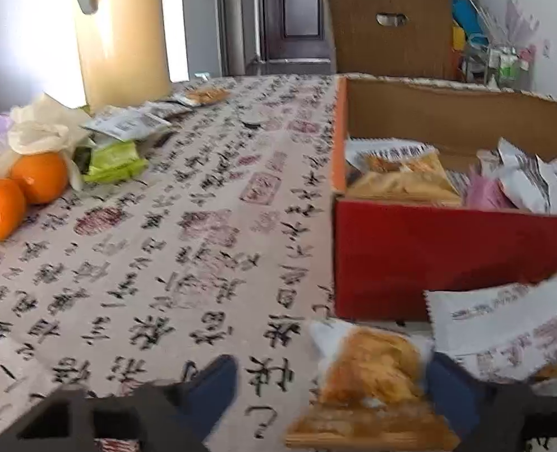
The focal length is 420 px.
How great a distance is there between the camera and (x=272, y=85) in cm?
62.1

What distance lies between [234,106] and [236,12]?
3.599m

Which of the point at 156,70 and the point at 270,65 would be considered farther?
the point at 270,65

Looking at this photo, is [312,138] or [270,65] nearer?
[312,138]

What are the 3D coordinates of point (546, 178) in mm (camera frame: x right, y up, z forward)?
(152, 31, 205)

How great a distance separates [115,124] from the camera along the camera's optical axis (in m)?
0.396

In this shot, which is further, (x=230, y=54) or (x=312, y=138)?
(x=230, y=54)

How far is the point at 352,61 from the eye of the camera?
3.628 feet

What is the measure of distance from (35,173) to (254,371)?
0.268 metres

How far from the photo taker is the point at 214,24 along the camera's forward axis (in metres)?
3.091

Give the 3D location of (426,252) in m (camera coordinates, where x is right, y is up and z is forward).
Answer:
(0.063, -0.011, 0.172)

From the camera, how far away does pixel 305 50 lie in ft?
14.504

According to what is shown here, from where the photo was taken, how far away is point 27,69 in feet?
8.707

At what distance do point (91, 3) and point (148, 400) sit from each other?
1.844 ft

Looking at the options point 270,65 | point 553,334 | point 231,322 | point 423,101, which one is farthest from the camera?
point 270,65

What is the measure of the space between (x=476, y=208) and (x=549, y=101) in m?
0.264

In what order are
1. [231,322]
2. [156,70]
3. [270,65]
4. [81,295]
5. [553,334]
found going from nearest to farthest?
[553,334] → [231,322] → [81,295] → [156,70] → [270,65]

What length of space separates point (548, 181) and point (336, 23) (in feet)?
3.310

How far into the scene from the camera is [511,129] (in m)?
0.347

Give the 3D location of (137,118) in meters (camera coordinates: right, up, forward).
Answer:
(-0.150, 0.114, 0.416)

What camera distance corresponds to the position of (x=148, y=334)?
206 millimetres

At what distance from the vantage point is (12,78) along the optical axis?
2694 mm

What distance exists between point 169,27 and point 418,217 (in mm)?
2770
